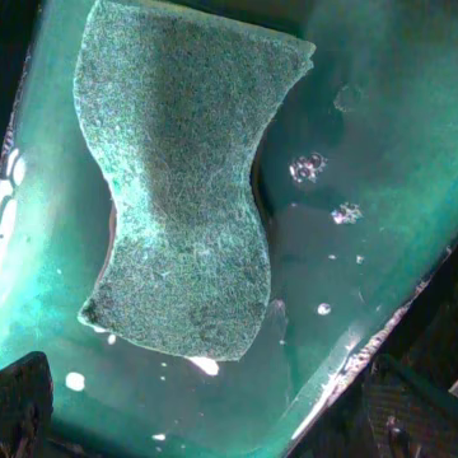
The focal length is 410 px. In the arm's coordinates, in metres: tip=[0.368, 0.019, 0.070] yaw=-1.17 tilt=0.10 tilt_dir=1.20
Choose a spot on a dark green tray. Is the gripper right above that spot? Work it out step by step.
Dark green tray: at (435, 140)
Where the gripper would land: (221, 240)
Offset right in the picture ≈ 0.076 m
Offset up in the picture ≈ 0.043 m
Picture right, in the arm's axes = (cos(yaw), sin(yaw)) = (cos(-1.17), sin(-1.17)) = (0.390, -0.921)
Picture up, in the arm's axes = (-sin(yaw), cos(yaw)) = (0.921, 0.390)
Move = offset right × picture right + offset up × picture up = 0.076 × (0.390, -0.921) + 0.043 × (0.921, 0.390) = (0.069, -0.053) m
Goal = tip + move = (0.368, 0.019) + (0.069, -0.053) = (0.437, -0.034) m
Distance to move = √(0.069² + (-0.053)²) = 0.087 m
Lined up (within 0.02 m)? 0.087 ≥ 0.02, so no
